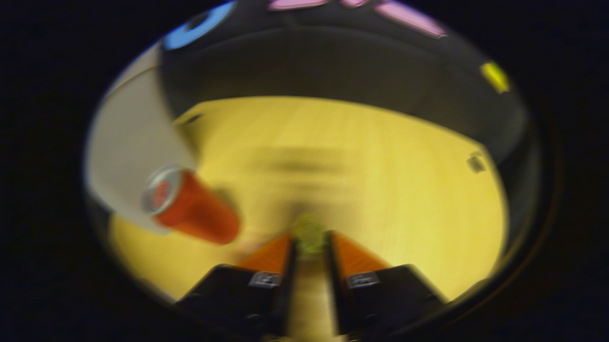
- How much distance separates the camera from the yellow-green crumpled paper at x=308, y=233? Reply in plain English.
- The yellow-green crumpled paper at x=308, y=233 is at a depth of 11.8 cm.
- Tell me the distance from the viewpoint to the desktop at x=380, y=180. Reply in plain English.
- Judging by eye, the desktop at x=380, y=180 is 20.2 cm from the camera.
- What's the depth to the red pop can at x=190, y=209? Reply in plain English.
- The red pop can at x=190, y=209 appears at a camera distance of 8.4 cm.
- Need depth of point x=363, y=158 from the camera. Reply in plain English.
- Point x=363, y=158 lies at roughly 23.0 cm from the camera.
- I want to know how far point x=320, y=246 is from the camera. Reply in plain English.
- The estimated depth of point x=320, y=246 from the camera is 11.6 cm.
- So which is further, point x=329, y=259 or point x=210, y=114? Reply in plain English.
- Looking at point x=329, y=259 and point x=210, y=114, the one further back is point x=210, y=114.
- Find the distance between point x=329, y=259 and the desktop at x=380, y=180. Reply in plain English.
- Measured point to point, point x=329, y=259 and the desktop at x=380, y=180 are 15.5 cm apart.
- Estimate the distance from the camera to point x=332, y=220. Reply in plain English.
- The z-distance from the camera to point x=332, y=220 is 16.9 cm.
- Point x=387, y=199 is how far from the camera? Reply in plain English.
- The depth of point x=387, y=199 is 18.2 cm.
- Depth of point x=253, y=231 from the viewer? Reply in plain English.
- Along the camera's viewing axis, point x=253, y=231 is 16.2 cm out.
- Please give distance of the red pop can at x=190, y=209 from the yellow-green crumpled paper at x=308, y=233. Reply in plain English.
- In the real scene, the red pop can at x=190, y=209 and the yellow-green crumpled paper at x=308, y=233 are separated by 9.8 cm, point to point.
